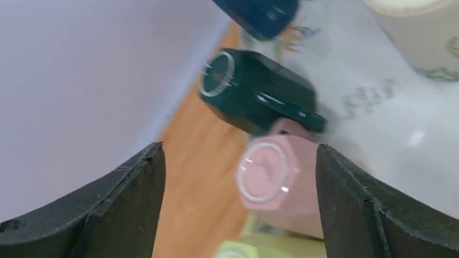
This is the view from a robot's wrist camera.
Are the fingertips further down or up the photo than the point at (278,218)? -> Up
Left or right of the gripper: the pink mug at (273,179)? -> Right
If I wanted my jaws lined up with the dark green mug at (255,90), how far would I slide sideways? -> Right: 0.5 inches
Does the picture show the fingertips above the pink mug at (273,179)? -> Yes
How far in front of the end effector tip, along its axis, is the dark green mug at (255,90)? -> 6.5 inches
